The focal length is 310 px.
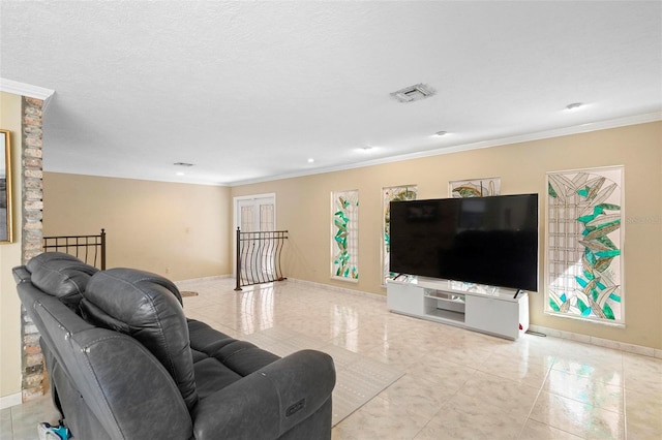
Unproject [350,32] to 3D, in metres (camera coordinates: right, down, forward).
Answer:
(0.11, -1.05, 1.73)

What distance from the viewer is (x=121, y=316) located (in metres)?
1.09

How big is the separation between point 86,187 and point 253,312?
434 centimetres

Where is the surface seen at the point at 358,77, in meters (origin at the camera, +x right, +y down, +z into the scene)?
(0.20, -1.05, 2.28)

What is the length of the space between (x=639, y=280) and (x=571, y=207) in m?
0.93

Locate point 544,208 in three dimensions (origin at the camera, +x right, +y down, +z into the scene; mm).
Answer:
(2516, -140, 3641)

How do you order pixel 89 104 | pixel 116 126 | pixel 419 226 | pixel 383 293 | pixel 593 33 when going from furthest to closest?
pixel 383 293
pixel 419 226
pixel 116 126
pixel 89 104
pixel 593 33

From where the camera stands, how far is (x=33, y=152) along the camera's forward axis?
2.39 meters

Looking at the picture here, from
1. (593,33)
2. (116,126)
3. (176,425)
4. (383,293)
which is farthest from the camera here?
(383,293)

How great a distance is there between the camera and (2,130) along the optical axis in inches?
89.0

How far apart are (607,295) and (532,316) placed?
2.55 feet

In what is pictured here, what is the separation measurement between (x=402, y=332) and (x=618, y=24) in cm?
324

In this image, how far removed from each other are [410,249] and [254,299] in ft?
9.11

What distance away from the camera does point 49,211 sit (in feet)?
18.3

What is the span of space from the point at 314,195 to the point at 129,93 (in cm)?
400

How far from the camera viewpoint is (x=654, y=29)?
1.71 m

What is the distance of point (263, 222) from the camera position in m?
7.45

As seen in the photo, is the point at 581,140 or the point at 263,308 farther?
the point at 263,308

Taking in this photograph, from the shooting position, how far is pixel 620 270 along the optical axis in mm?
3215

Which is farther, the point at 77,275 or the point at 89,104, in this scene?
the point at 89,104

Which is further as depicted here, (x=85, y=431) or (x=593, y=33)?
(x=593, y=33)

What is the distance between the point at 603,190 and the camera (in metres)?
3.31

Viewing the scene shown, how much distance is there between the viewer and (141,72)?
2.17 m
